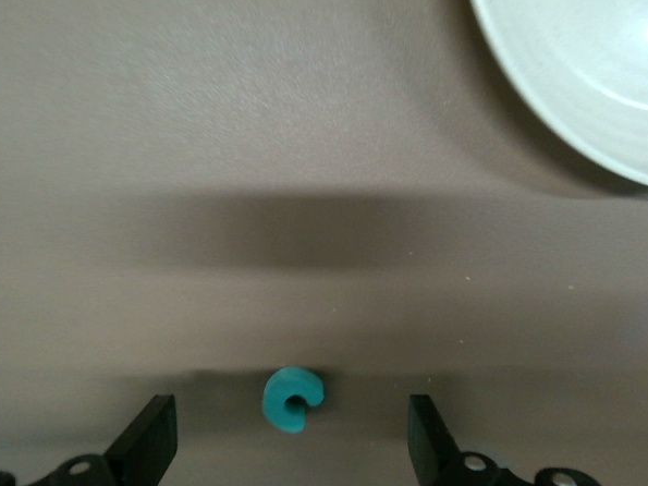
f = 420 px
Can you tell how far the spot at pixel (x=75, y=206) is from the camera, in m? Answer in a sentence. The spot at pixel (x=75, y=206) has a depth from the camera of 0.157 m.
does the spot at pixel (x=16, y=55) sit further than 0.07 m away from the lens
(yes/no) Yes.
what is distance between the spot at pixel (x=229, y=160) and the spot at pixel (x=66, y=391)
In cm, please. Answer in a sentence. The real-world distance between the spot at pixel (x=229, y=160) and the spot at pixel (x=66, y=391) is approximately 11.7 cm.
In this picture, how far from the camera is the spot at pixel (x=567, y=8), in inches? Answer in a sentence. The camera sees the spot at pixel (x=567, y=8) at a depth of 5.7 in.
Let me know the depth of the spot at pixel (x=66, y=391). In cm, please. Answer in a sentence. The distance from the camera to the spot at pixel (x=66, y=391) is 17.2 cm.
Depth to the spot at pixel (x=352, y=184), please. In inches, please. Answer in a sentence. The spot at pixel (x=352, y=184) sits 6.4 in from the camera.
